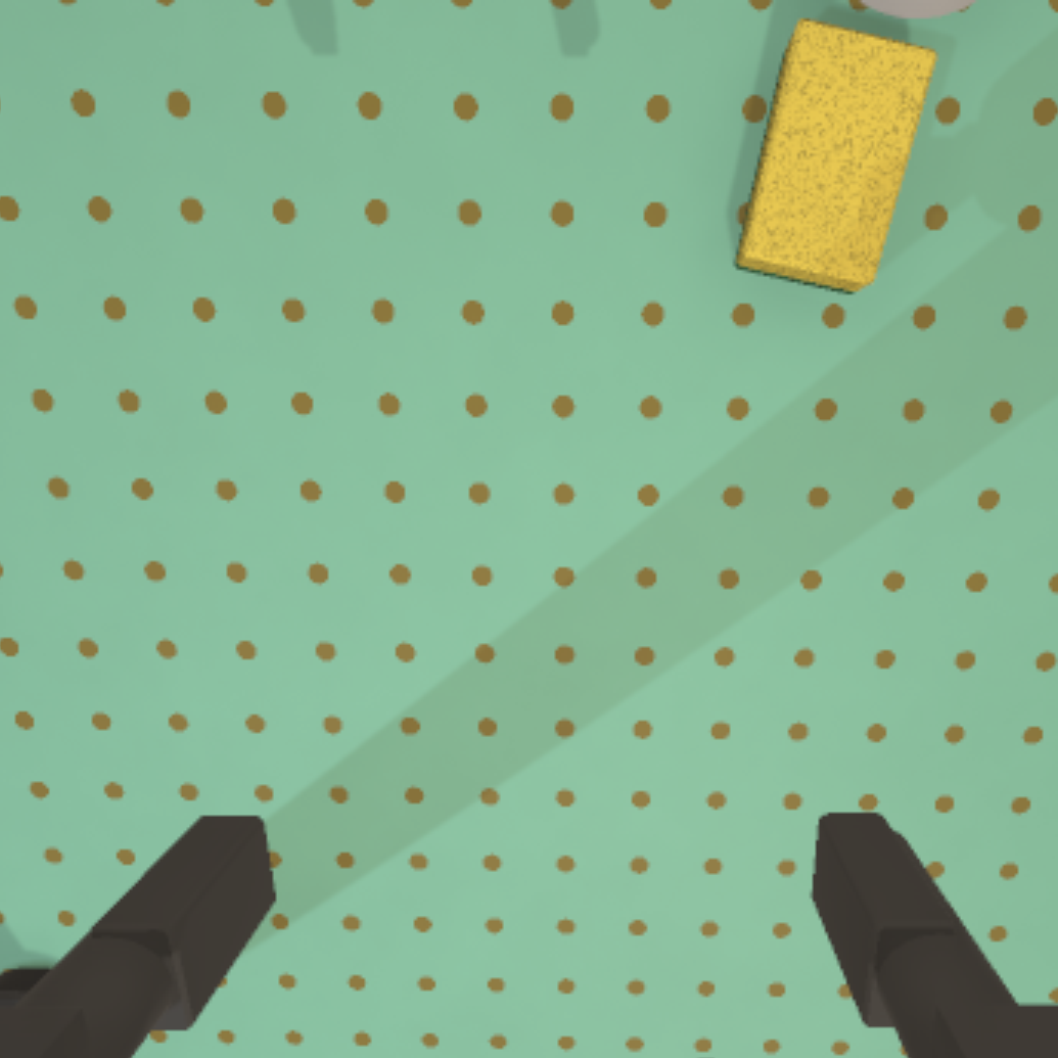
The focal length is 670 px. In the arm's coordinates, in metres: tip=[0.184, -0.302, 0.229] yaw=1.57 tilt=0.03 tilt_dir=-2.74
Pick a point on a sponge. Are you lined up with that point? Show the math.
Sponge: pixel (832, 157)
Where the gripper would land: (594, 555)
Error right in the picture ≈ 0.096 m
Error up in the picture ≈ 0.166 m
Picture right, in the arm's axes = (cos(yaw), sin(yaw)) = (cos(1.57), sin(1.57)) = (0.001, 1.000)
Picture up, in the arm's axes = (-sin(yaw), cos(yaw)) = (-1.000, 0.001)
Move = error right × picture right + error up × picture up = 0.096 × (0.001, 1.000) + 0.166 × (-1.000, 0.001) = (-0.166, 0.096) m
Target = tip + move = (0.184, -0.302) + (-0.166, 0.096) = (0.018, -0.206) m
Length of the move = √((-0.166)² + 0.096²) = 0.192 m
Lined up (within 0.02 m)? 0.192 ≥ 0.02, so no
